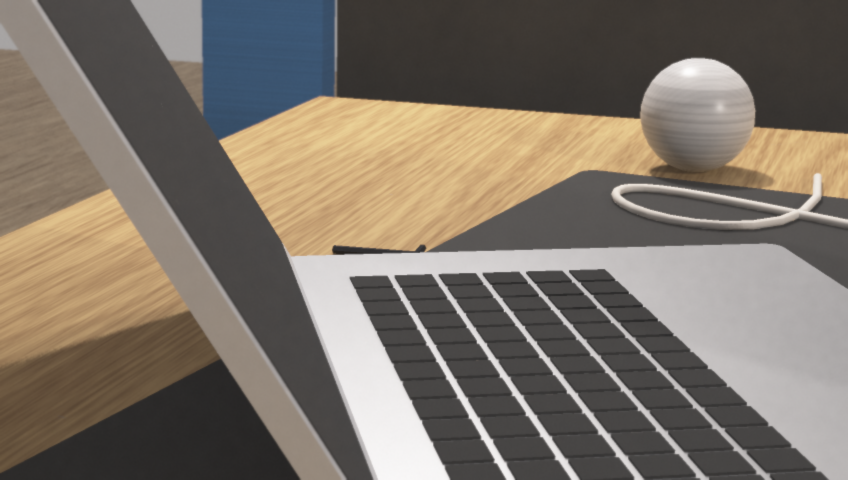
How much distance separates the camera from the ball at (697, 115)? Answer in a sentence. It's about 93.7 cm away.
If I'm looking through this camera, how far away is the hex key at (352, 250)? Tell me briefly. About 77.3 cm.
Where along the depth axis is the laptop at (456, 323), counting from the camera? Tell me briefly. 63.0 cm or so.
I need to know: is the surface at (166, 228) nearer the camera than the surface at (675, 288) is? yep
